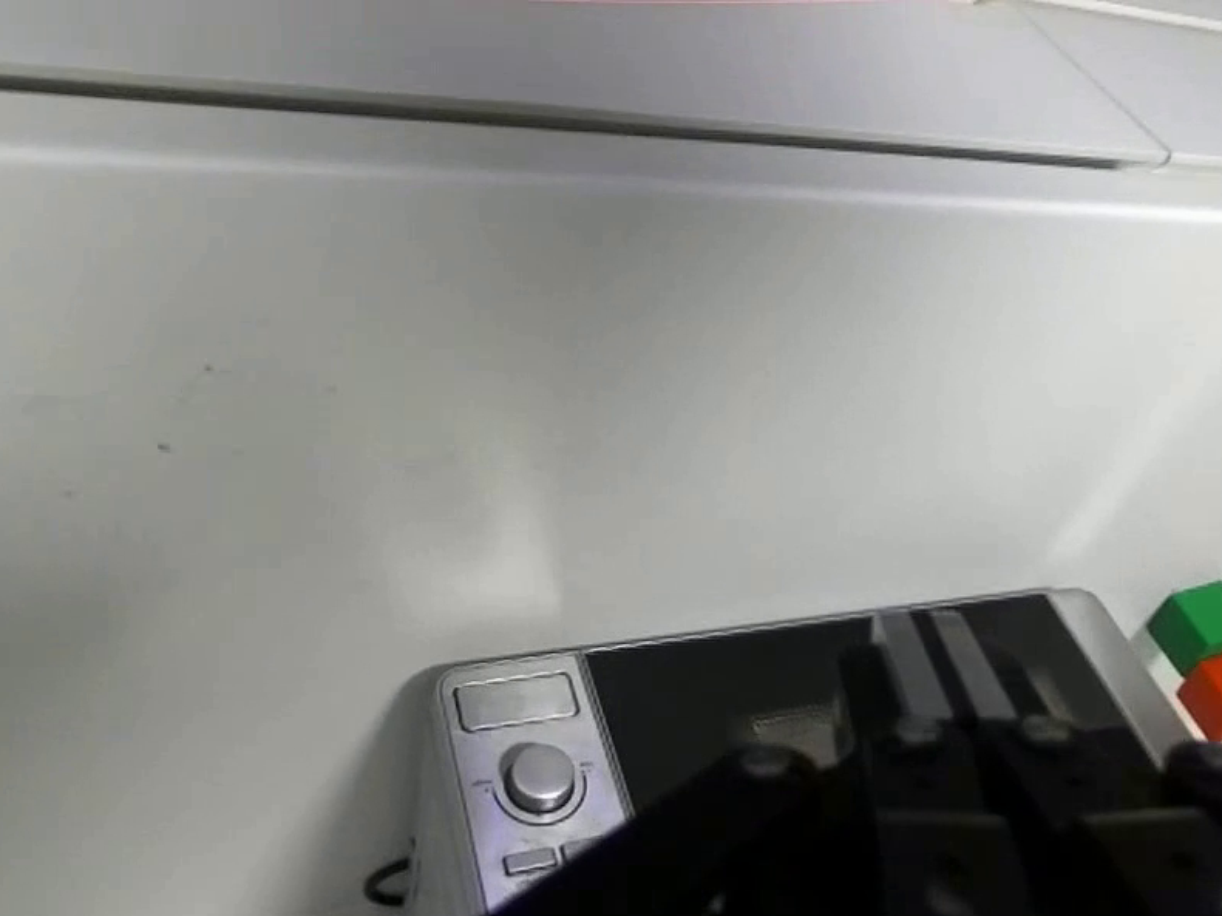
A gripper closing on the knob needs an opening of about 1.4 inches.
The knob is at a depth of 19.6 inches.
